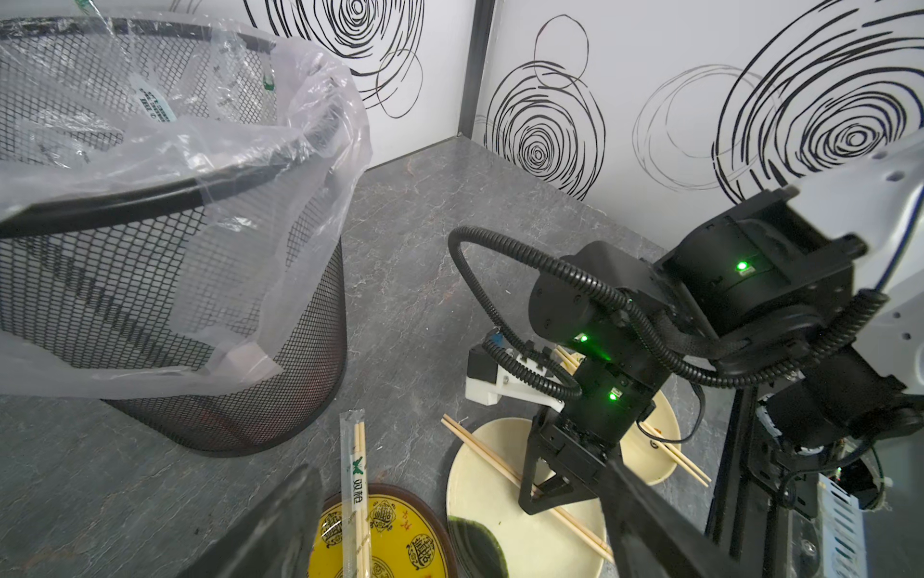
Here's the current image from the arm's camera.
Which side would I find the yellow plate seen at (x=400, y=543) on relative to my fingers, left or right?
Answer:
Left.
To center the bin seen at (x=100, y=309) on the gripper's axis, what sideways and vertical motion is required, in centimeters?
Answer:
15.3 centimetres to the left; 2.0 centimetres up.
To aim the TCP right at the yellow plate seen at (x=400, y=543), is that up or down in the image?
Answer:
Down.
6 centimetres forward along the gripper axis — would that still leave it short of the yellow plate seen at (x=400, y=543)? Answer yes or no.
Answer:
Yes.
3.5 centimetres forward along the gripper axis — would that still leave it short of the bin seen at (x=100, y=309)? Answer yes or no.
Answer:
Yes.
